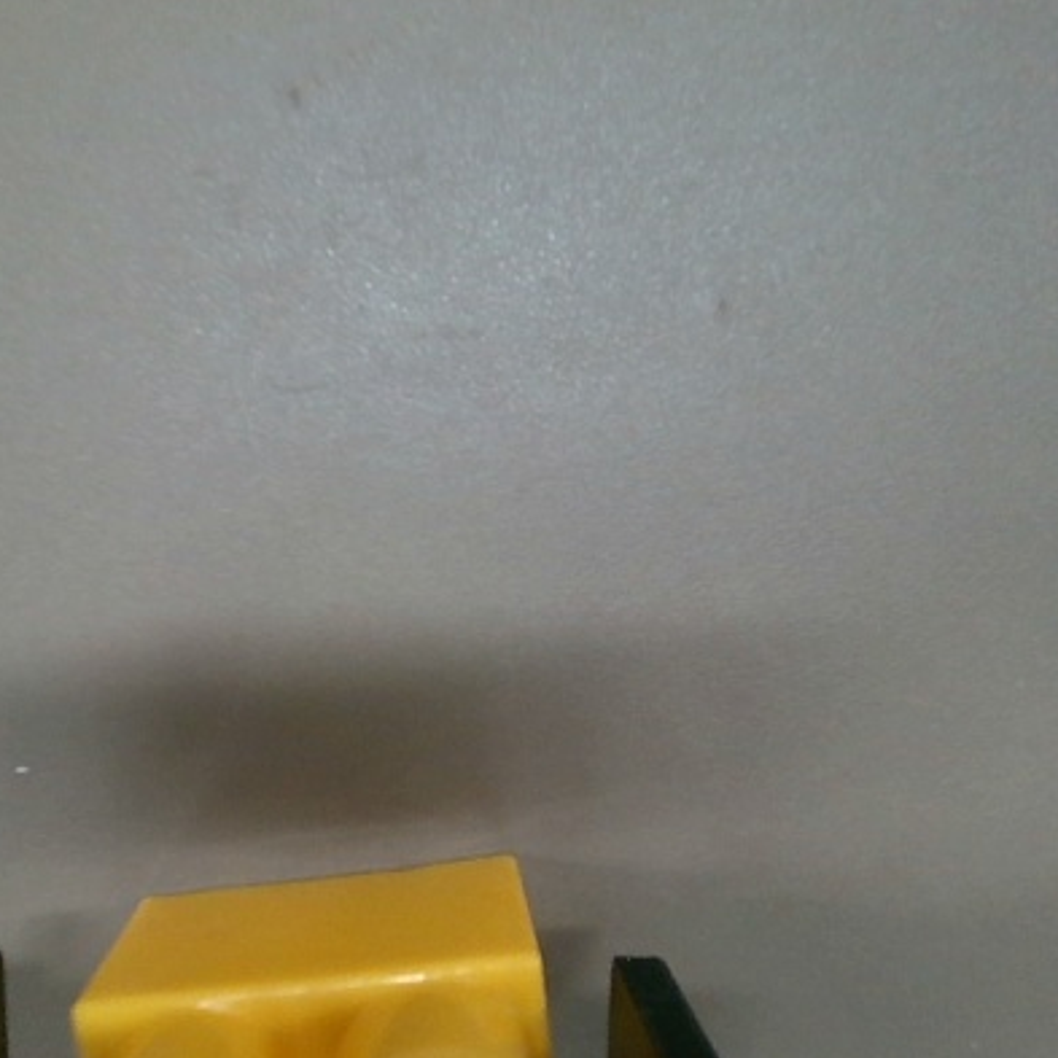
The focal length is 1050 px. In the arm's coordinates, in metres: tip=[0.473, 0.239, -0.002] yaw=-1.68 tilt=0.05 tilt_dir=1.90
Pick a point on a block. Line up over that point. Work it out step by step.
Block: at (316, 1045)
Going straight down, the gripper lands at: (311, 980)
Error right in the picture ~ 0.003 m
Error up in the picture ~ 0.006 m, after correcting for the viewing angle (in raw pixels, the point is below the landing spot)
Picture right, in the arm's axes = (cos(yaw), sin(yaw)) = (cos(-1.68), sin(-1.68)) = (-0.109, -0.994)
Picture up, in the arm's axes = (-sin(yaw), cos(yaw)) = (0.994, -0.109)
Move = error right * picture right + error up * picture up = 0.003 * (-0.109, -0.994) + 0.006 * (0.994, -0.109) = (0.006, -0.004) m
Target = tip + move = (0.473, 0.239) + (0.006, -0.004) = (0.479, 0.235) m
Length of the move = sqrt(0.006**2 + (-0.004)**2) = 0.007 m
Already lined up (within 0.02 m)? 0.007 < 0.02, so yes
